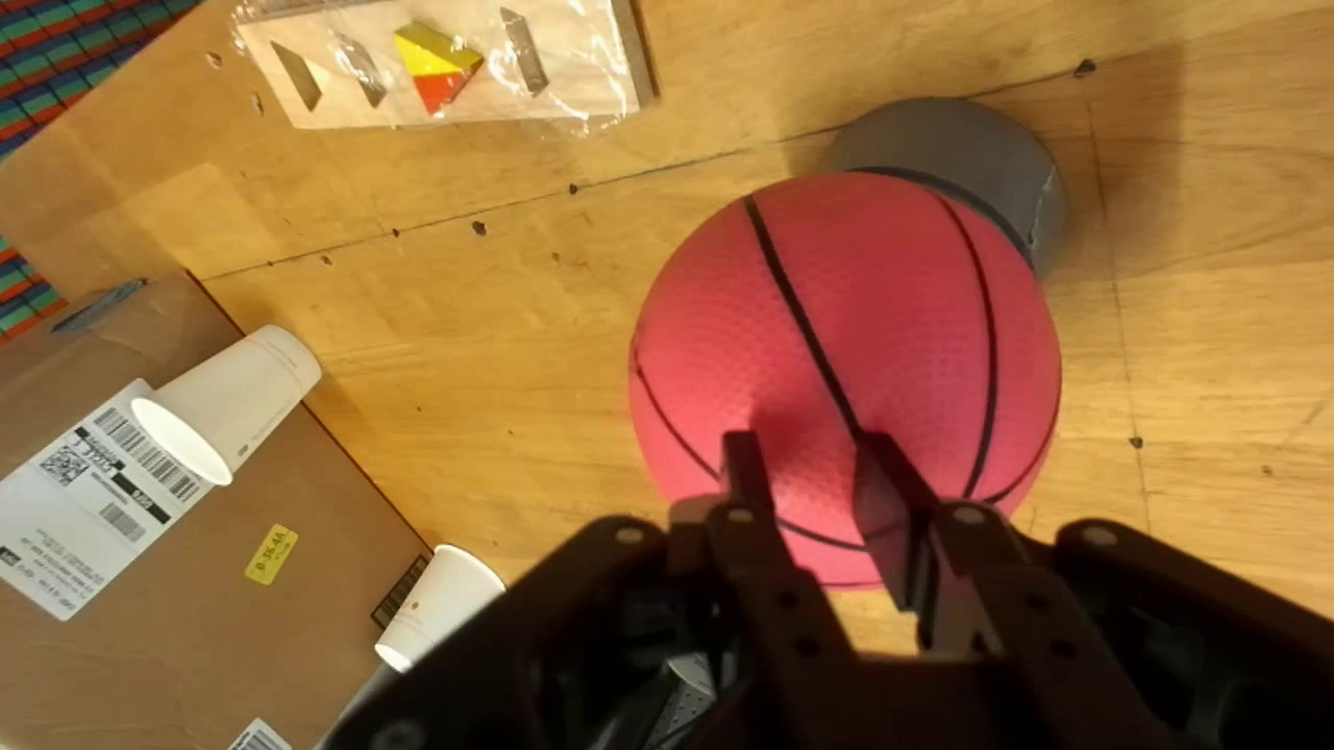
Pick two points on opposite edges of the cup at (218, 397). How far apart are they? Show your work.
True size ≈ 12.6 cm
Edges: (171, 453), (278, 327)
Apparent size = √((278 − 171)² + (453 − 327)²) = 165 px
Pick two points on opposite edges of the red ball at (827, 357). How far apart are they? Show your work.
True size ≈ 10.0 cm
Edges: (664, 268), (1036, 472)
Apparent size = √((1036 − 664)² + (472 − 268)²) = 424 px
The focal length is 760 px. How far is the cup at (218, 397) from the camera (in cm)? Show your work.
Depth = focal length × true size / apparent size = 760 × 12.6 / 165 = 58.0 cm
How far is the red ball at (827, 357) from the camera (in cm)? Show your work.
Depth = focal length × true size / apparent size = 760 × 10.0 / 424 = 17.9 cm
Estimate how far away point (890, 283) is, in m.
0.165
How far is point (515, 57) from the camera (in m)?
0.304
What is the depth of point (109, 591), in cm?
56.6
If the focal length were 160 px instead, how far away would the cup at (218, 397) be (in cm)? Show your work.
Depth = focal length × true size / apparent size = 160 × 12.6 / 165 = 12.2 cm
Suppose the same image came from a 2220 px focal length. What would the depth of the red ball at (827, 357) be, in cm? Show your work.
Depth = focal length × true size / apparent size = 2220 × 10.0 / 424 = 52.4 cm
